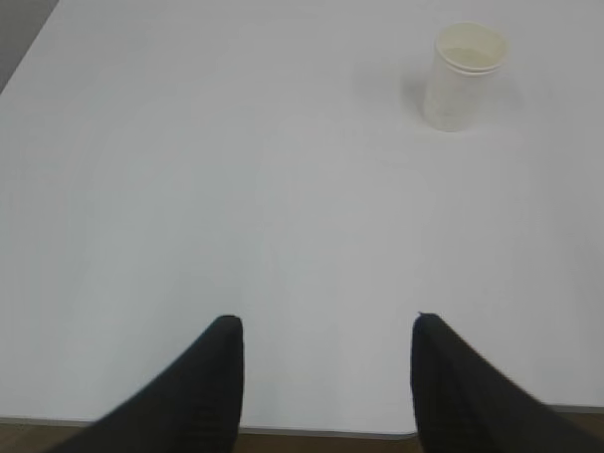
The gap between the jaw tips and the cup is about 0.374 m.
